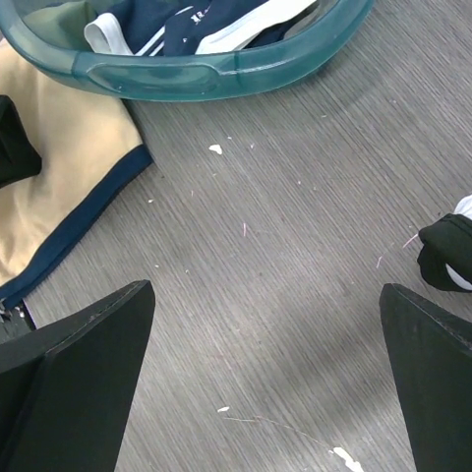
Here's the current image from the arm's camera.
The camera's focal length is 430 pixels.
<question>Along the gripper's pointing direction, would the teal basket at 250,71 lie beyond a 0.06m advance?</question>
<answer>Yes.</answer>
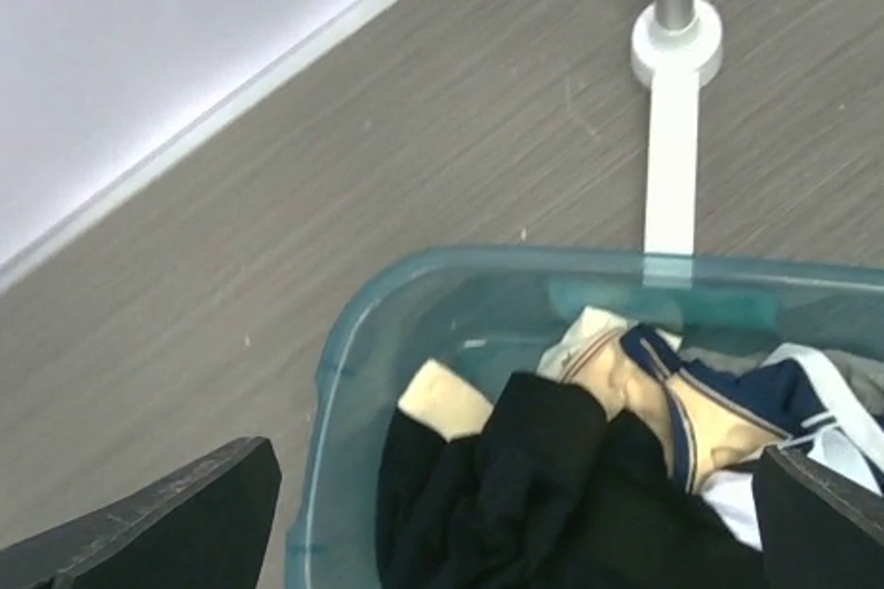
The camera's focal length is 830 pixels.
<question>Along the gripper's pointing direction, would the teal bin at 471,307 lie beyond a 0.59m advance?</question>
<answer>No.</answer>
